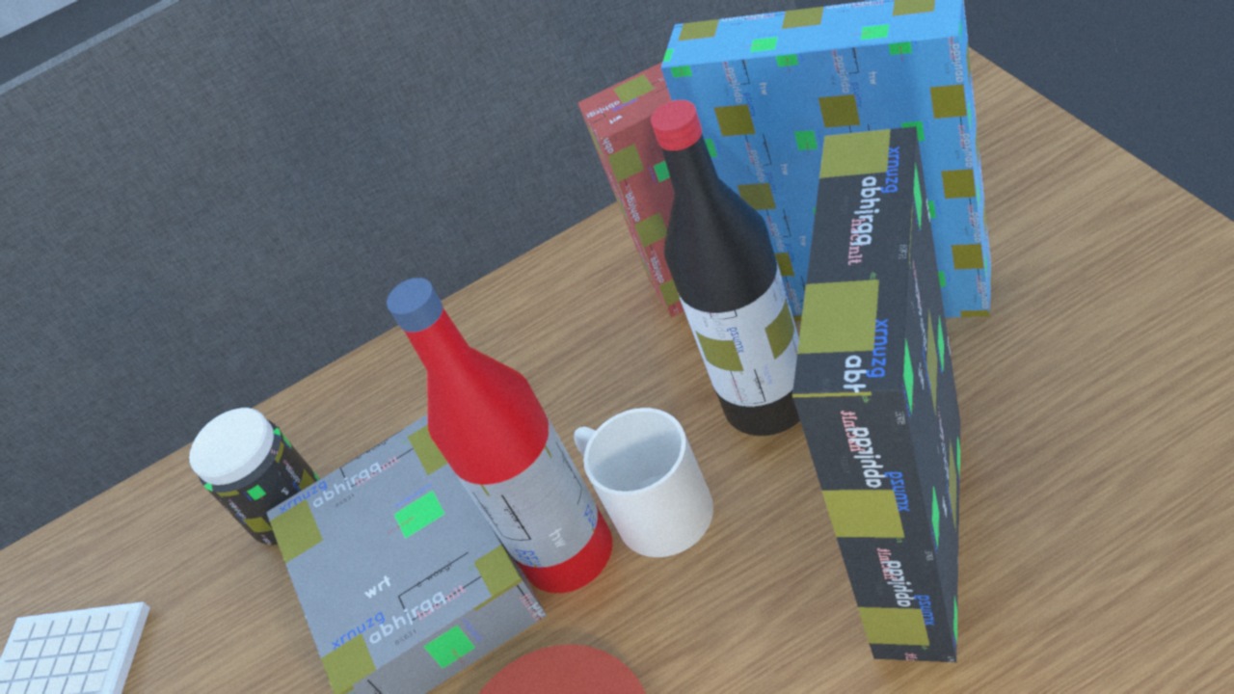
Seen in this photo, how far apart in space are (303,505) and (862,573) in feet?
1.577

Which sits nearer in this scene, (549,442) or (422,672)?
(549,442)

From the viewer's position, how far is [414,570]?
911 mm

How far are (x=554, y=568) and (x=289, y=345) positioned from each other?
79.0 cm

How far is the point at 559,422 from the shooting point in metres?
1.044

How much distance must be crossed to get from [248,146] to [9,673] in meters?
0.631

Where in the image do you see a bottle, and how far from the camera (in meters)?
[504, 449], 0.800 meters

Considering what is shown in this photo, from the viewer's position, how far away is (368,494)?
0.975 meters

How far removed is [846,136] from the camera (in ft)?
2.376

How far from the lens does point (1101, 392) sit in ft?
2.961

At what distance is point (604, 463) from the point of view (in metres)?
0.926

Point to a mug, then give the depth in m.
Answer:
(638,465), 0.956 m

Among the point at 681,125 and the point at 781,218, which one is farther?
the point at 781,218

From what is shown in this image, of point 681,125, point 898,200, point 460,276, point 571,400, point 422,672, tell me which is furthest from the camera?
point 460,276

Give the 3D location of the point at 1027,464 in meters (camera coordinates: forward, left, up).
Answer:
(0.882, -0.300, -0.086)

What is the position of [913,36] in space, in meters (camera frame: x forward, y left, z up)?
(0.795, -0.196, 0.205)

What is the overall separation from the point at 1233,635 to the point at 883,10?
465 mm

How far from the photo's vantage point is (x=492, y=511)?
2.794 feet

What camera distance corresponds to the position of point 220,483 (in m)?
0.979
